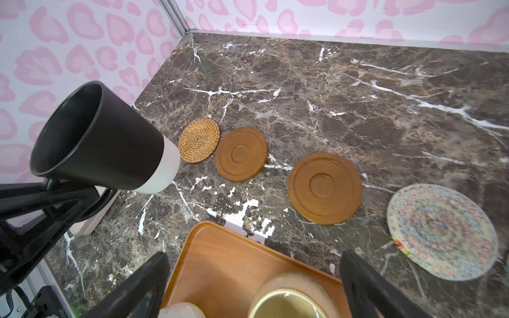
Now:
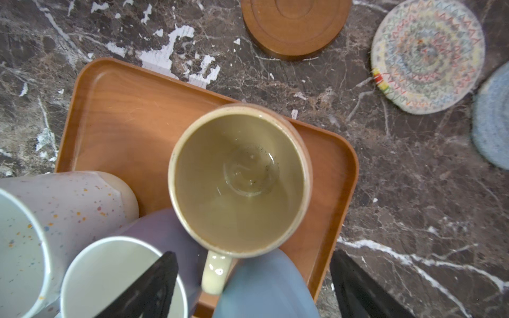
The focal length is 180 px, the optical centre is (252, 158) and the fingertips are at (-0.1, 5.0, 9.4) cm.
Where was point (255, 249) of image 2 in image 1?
out of view
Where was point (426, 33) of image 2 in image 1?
[430, 210]
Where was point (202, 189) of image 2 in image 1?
out of view
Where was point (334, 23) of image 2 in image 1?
[352, 203]
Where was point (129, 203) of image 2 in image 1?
out of view
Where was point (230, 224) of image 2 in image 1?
out of view
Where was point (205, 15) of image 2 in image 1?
[265, 193]
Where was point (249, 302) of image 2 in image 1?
out of view
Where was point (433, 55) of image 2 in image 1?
[443, 227]
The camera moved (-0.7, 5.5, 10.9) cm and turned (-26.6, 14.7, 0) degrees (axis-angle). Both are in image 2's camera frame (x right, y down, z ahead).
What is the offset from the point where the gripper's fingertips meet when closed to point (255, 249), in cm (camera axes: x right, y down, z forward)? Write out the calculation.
In image 1: out of view, so can't triangulate
Depth by eye ≈ 10.9 cm
Right of the camera ≈ 0.2 cm
Down from the camera ≈ 5.2 cm
From the fingertips = (right, down, depth) - fingertips = (0.2, 5.2, 10.9) - (-0.1, 5.0, 9.4) = (0.3, 0.2, 1.5) cm
Is that point where the fingertips would close? maybe
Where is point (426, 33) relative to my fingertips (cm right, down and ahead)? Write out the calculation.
In image 1: (430, 210)
Lens distortion: small, but non-square pixels can throw off triangulation
Depth by eye ≈ 17.6 cm
Right of the camera ≈ 17.1 cm
Down from the camera ≈ -11.5 cm
From the fingertips = (right, down, depth) - fingertips = (17.1, -11.5, 17.6) - (-0.1, 5.0, 9.4) = (17.2, -16.5, 8.2) cm
Is that point where the fingertips would close? no
